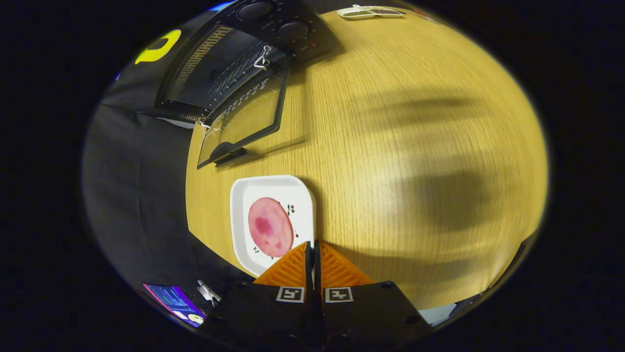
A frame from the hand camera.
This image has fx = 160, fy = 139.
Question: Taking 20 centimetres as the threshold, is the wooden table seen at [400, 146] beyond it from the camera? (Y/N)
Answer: N

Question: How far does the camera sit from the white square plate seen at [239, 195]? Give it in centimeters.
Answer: Approximately 21.2 centimetres.

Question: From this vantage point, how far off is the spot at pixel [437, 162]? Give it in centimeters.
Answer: It's 9.9 centimetres away.

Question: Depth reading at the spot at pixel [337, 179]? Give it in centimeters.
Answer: It's roughly 15.0 centimetres from the lens.

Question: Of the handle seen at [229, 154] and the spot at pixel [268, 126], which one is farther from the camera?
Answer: That's the handle seen at [229, 154].

